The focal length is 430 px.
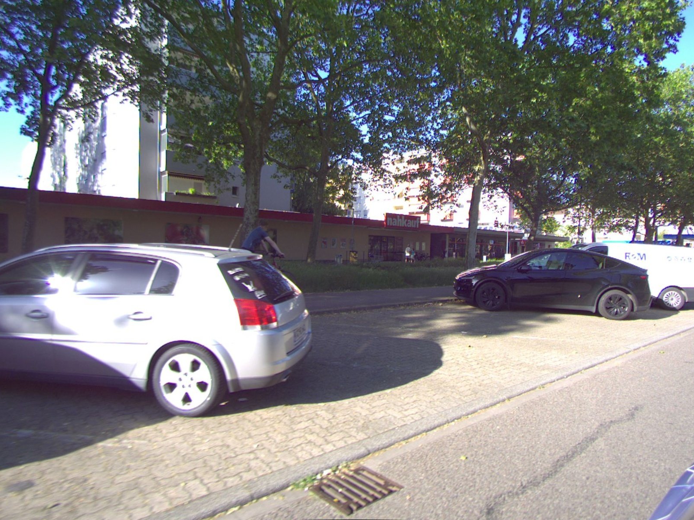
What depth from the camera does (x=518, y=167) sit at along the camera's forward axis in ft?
88.8

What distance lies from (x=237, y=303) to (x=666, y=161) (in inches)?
1614

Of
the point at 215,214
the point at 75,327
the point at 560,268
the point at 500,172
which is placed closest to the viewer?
the point at 75,327

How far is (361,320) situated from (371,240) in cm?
4149

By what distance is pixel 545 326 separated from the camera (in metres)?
8.53

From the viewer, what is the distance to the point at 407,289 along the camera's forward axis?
513 inches

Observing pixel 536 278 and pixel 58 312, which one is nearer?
pixel 58 312

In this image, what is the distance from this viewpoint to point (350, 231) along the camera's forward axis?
39026mm

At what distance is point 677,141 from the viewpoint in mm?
32390

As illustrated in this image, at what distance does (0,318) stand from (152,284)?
142 centimetres

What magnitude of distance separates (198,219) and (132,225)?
416 cm

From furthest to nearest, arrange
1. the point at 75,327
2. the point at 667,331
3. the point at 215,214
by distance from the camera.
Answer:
1. the point at 215,214
2. the point at 667,331
3. the point at 75,327

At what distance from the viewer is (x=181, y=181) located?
31.5 m

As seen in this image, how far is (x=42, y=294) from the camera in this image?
400 centimetres

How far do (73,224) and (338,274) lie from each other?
1931 centimetres

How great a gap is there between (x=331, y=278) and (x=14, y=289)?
953 centimetres

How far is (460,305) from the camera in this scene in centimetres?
1096

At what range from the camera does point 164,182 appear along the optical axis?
100 feet

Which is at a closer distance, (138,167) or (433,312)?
(433,312)

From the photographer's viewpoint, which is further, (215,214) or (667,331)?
(215,214)

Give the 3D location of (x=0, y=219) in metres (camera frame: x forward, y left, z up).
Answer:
(22.90, 18.14, 2.04)

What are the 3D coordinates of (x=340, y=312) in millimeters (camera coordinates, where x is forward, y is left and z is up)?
(9244, 133, -1086)

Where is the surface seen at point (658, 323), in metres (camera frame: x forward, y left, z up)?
(9.49, -6.94, -1.37)
